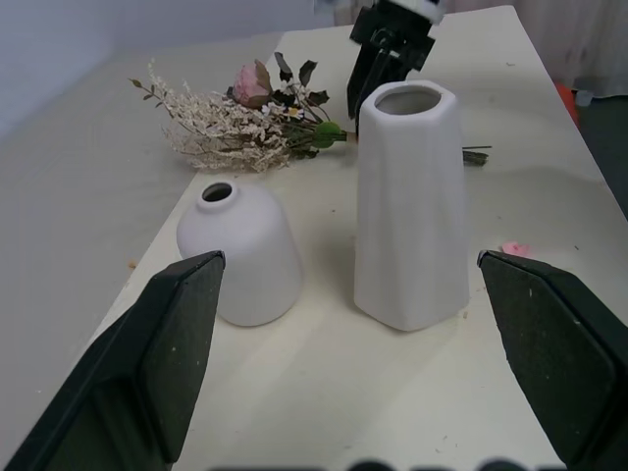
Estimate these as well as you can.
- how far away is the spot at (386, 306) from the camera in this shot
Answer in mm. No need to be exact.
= 231
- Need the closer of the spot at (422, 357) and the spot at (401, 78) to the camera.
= spot at (422, 357)
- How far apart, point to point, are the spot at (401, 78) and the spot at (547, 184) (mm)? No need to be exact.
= 147
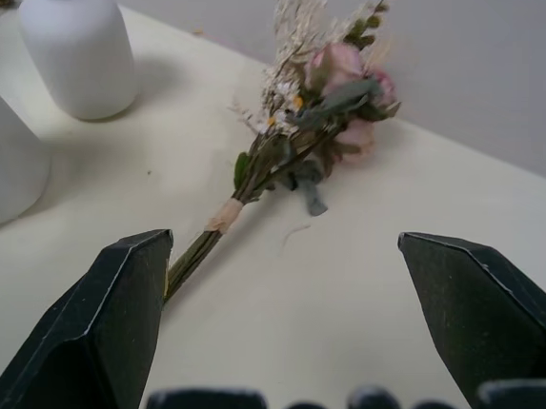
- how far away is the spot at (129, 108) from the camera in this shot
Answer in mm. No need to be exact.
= 308
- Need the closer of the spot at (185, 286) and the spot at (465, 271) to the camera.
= spot at (465, 271)
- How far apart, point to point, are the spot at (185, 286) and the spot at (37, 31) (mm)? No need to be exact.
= 194
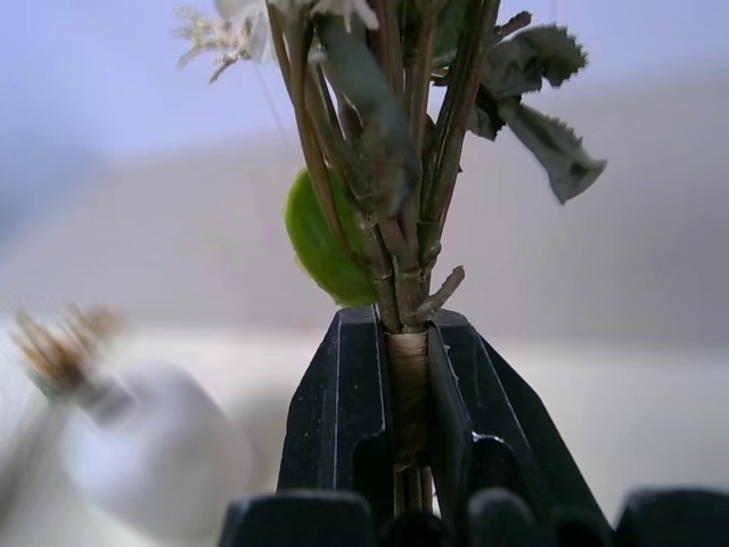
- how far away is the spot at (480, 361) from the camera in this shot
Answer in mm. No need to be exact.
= 73
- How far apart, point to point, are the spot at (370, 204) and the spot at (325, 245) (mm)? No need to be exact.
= 15
